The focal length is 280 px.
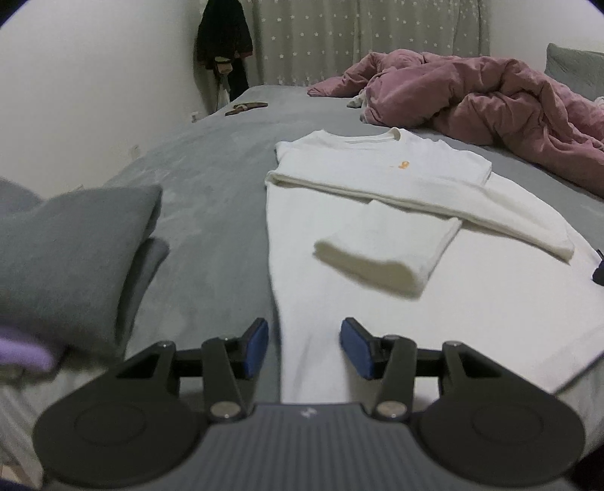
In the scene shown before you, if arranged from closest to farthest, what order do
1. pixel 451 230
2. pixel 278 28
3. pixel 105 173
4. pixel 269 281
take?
pixel 269 281
pixel 451 230
pixel 105 173
pixel 278 28

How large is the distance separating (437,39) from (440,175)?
2.619 m

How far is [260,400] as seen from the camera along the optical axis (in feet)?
0.406

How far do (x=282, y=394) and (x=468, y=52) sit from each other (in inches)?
123.69

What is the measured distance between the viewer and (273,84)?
84.43 inches

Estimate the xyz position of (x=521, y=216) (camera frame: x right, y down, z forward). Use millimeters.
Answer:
(236, -48, 245)

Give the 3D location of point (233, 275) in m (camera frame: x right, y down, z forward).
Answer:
(-0.052, 0.011, 0.192)

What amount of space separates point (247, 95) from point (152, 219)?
1291mm

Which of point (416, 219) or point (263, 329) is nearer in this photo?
point (263, 329)

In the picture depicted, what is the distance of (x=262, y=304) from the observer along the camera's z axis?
0.559 feet

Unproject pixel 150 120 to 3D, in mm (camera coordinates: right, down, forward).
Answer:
(-963, -843, 1355)

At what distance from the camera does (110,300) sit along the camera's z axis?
0.122 meters

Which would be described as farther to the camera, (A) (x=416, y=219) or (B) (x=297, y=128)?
(B) (x=297, y=128)

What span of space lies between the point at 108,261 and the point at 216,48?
2.371 meters

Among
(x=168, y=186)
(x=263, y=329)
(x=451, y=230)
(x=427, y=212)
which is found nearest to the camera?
(x=263, y=329)

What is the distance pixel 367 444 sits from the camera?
0.047m

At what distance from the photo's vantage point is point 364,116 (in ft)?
2.039

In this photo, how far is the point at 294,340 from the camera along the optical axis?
143 millimetres

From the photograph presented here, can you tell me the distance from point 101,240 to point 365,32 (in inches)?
102.62

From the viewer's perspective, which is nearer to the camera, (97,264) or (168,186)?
(97,264)

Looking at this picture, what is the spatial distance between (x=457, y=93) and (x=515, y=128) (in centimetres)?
14.8

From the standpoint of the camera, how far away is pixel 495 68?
38.3cm

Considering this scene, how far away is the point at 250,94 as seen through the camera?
1239 mm
